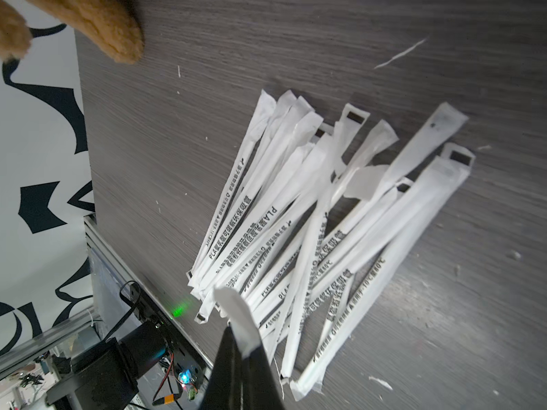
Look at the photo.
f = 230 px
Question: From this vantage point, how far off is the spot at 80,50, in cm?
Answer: 30.8 centimetres

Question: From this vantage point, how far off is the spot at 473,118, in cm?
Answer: 12.7 centimetres

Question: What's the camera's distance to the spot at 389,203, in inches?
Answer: 5.7 inches

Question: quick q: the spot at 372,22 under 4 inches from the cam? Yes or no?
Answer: no

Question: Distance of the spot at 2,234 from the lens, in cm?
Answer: 36.6 centimetres

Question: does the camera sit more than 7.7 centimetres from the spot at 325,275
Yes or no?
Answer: yes

